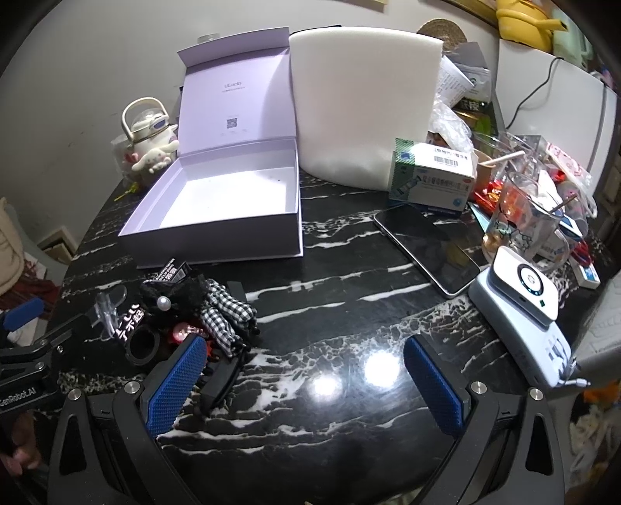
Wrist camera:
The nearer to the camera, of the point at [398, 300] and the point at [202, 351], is the point at [202, 351].
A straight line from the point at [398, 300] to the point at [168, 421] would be 21 centimetres long.
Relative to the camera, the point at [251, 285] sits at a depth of 24 centimetres.
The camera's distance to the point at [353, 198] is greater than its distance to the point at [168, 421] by 27 centimetres.
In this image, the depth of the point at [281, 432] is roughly 15 centimetres.
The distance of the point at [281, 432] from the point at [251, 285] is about 14 centimetres.
